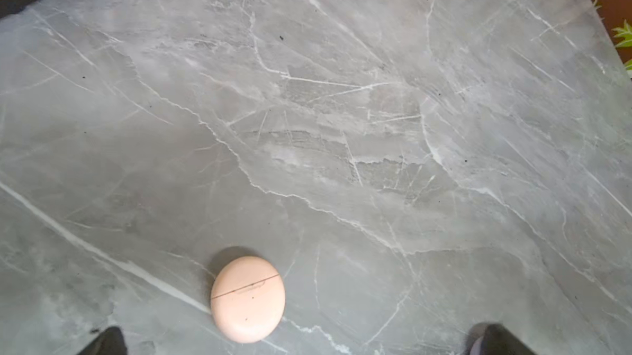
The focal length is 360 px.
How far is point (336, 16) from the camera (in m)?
0.383
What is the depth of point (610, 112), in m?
0.523
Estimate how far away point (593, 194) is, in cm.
43.7
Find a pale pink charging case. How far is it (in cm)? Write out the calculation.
Pixel: (249, 292)
Edges: (211, 299), (285, 299)
Span in the image = 285 - 211 = 74 px
True span ~ 4.8 cm
Distance from the camera = focal length * true span / span in the image = 360 * 4.8 / 74 = 23.4 cm
